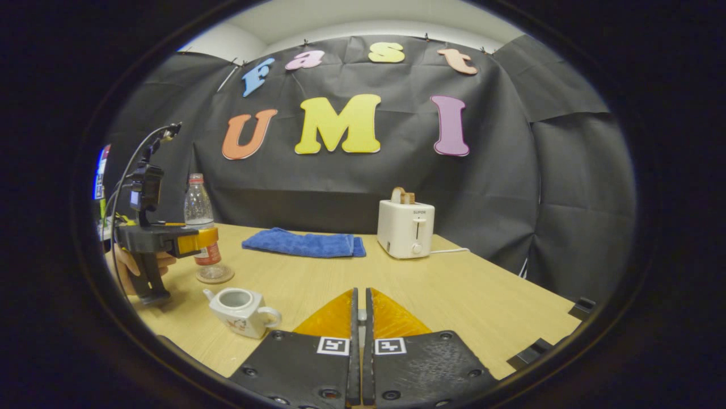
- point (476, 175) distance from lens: 64.4 centimeters.
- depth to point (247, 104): 70.4 centimeters.
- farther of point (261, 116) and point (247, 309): Point (261, 116).
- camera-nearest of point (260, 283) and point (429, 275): Point (260, 283).
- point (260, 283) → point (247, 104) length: 106.3 centimeters.
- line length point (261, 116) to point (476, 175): 107.1 centimeters.
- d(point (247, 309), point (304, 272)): 24.8 centimeters.
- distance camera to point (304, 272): 39.7 centimeters.
